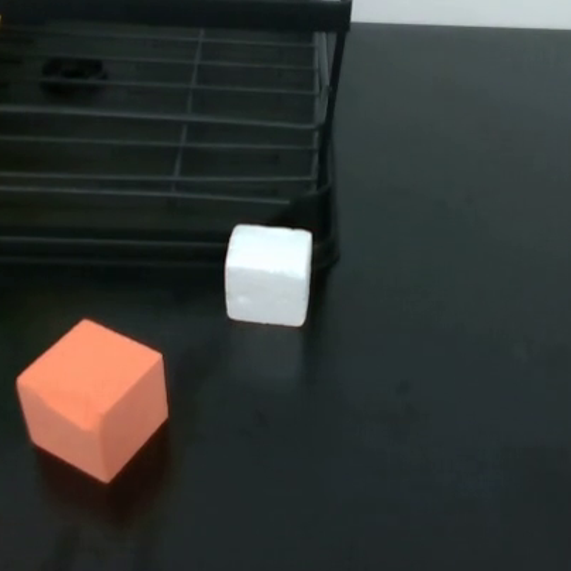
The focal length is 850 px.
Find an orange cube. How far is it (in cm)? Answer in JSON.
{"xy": [95, 396], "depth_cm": 25.9}
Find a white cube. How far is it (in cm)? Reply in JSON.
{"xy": [270, 274], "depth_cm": 31.7}
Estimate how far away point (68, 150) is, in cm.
39.3
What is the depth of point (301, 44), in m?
0.475
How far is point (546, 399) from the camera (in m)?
0.317
